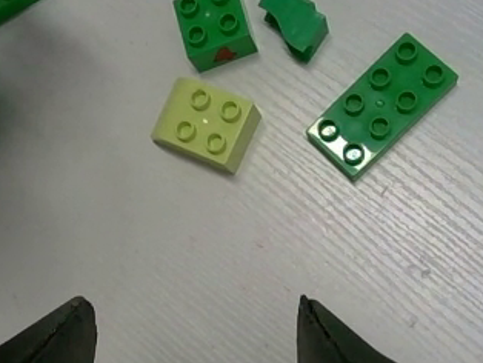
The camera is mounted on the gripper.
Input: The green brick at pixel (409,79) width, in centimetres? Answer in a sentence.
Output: From the image, the width of the green brick at pixel (409,79) is estimated at 3cm.
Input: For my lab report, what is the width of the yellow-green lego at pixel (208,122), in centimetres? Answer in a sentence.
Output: The true width of the yellow-green lego at pixel (208,122) is 4cm.
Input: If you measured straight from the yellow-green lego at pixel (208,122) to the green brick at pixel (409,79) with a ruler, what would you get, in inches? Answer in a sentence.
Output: The real-world distance between the yellow-green lego at pixel (208,122) and the green brick at pixel (409,79) is approximately 4in.
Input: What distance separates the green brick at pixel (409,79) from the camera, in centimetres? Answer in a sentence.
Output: The distance between the lens and the green brick at pixel (409,79) is 27cm.
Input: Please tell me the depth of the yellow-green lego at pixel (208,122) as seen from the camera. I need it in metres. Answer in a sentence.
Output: The distance between the lens and the yellow-green lego at pixel (208,122) is 0.28m.
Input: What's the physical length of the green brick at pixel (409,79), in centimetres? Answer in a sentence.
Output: The actual length of the green brick at pixel (409,79) is close to 6cm.
